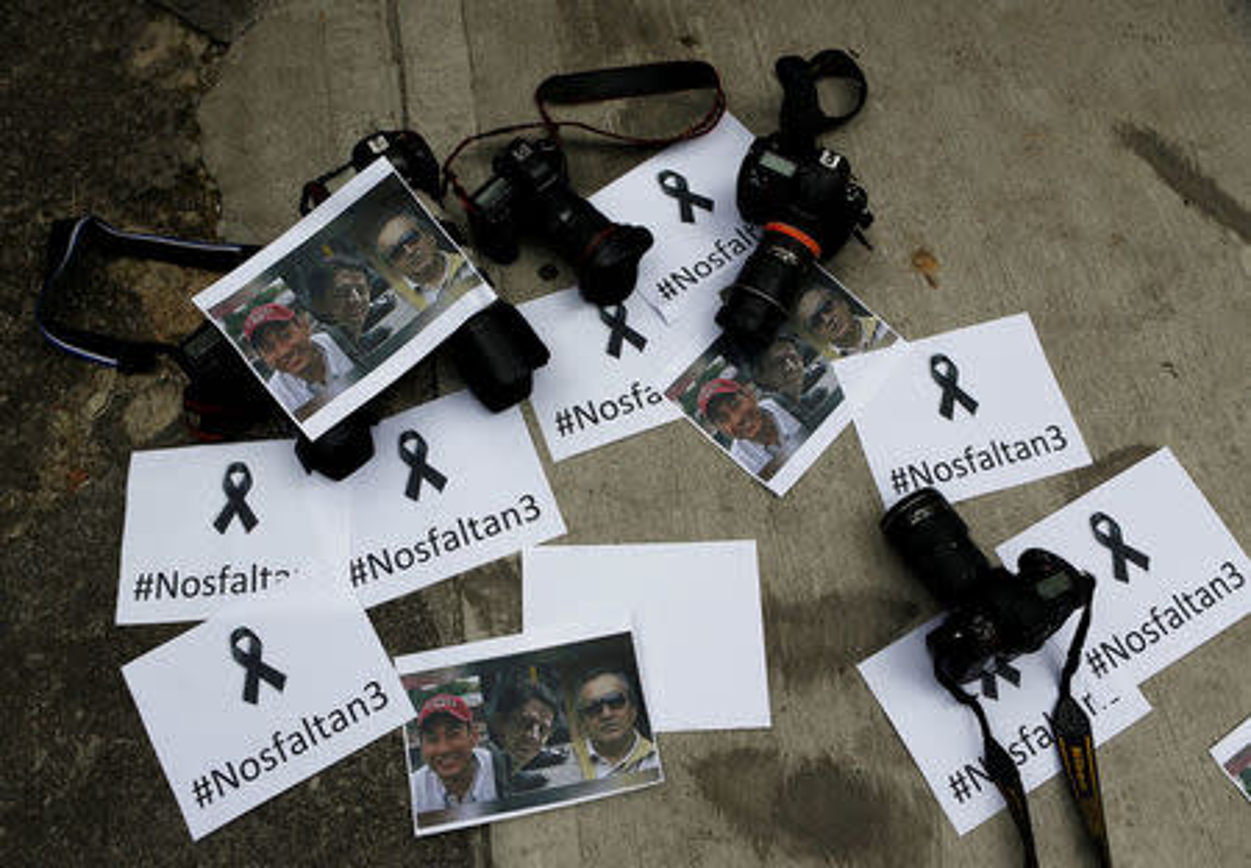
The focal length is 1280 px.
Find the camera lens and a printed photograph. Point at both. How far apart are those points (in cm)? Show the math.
Camera lens: at (765, 290), depth ~ 141.8 cm
Printed photograph: at (343, 299), depth ~ 142.4 cm
Difference across the image ~ 47.0 cm
Depth difference = 142.4 - 141.8 = 0.6 cm
Distance = sqrt(difference across the image**2 + depth difference**2) = sqrt(47.0**2 + 0.6**2) = 47.0 cm
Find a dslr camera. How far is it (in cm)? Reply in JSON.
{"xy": [790, 232], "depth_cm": 142.9}
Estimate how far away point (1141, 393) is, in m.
1.508
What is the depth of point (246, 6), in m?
1.619
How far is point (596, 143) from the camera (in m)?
1.581
